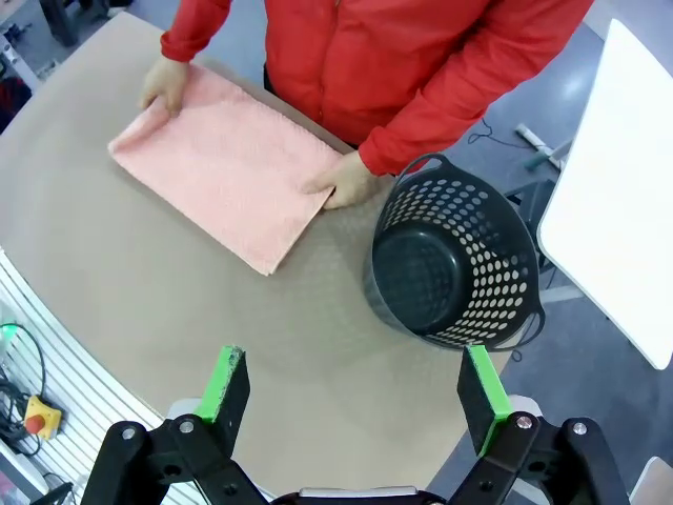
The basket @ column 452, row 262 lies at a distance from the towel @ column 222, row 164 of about 458 mm.
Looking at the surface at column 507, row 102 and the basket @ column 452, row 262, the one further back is the surface at column 507, row 102.
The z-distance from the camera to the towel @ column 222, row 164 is 658 mm.
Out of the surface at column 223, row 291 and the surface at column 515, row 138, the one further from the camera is the surface at column 515, row 138.
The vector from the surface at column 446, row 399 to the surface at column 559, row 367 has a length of 1386 mm.
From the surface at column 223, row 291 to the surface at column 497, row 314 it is 447 mm.
